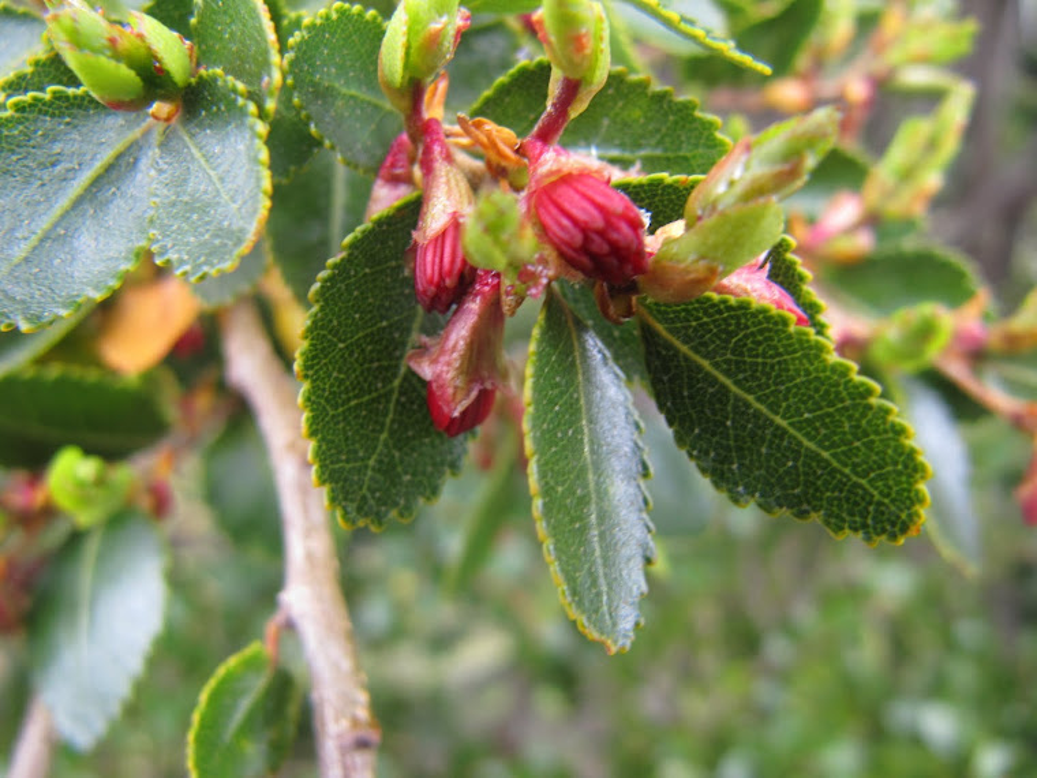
Query: What's your best estimate of how long the reddish bud scale at 441,225 is?
Result: 0.4 inches
Query: Longest side of the green leaf at 586,475 — how long?
Result: 0.8 inches
